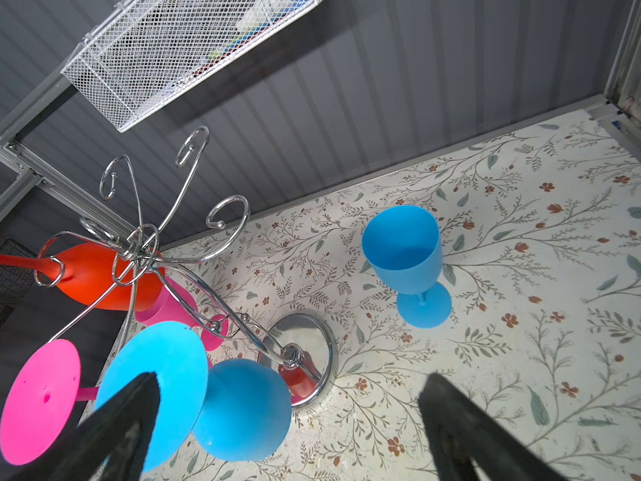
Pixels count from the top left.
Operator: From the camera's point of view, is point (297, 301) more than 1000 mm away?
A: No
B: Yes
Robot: A
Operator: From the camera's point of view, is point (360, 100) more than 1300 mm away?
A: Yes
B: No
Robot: B
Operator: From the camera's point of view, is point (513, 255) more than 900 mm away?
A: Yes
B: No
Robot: B
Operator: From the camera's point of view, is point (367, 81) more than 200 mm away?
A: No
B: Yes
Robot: B
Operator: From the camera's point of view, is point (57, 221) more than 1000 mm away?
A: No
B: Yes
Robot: A
